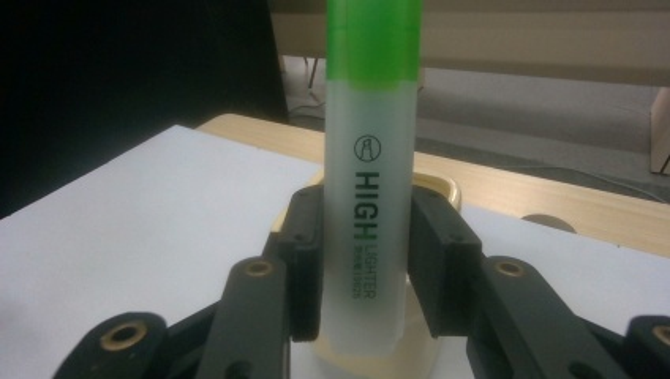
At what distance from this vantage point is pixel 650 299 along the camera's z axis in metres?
0.236

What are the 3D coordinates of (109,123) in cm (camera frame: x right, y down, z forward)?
(-56.2, -16.3, 85.3)

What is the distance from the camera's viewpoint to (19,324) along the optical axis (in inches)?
11.22

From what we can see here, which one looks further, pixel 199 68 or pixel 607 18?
pixel 607 18

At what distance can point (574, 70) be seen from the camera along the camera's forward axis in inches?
50.98

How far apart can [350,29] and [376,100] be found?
17 mm

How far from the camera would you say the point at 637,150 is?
146.0 centimetres

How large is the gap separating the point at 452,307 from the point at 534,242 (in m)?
0.256

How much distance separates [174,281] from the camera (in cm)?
30.1

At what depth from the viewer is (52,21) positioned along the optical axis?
73.2cm

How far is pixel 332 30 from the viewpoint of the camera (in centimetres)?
8.1

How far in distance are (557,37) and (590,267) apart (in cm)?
133.0

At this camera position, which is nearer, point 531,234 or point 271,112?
point 531,234

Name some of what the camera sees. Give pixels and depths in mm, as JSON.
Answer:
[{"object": "green-capped translucent plastic highlighter", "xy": [368, 196], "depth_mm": 86}]

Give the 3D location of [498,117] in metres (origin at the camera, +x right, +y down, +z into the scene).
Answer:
(0.866, -0.378, 1.806)

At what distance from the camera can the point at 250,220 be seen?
0.354 m

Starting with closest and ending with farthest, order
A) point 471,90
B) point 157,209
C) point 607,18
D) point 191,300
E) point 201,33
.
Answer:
point 191,300, point 157,209, point 201,33, point 607,18, point 471,90

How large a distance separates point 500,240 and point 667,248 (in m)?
0.142
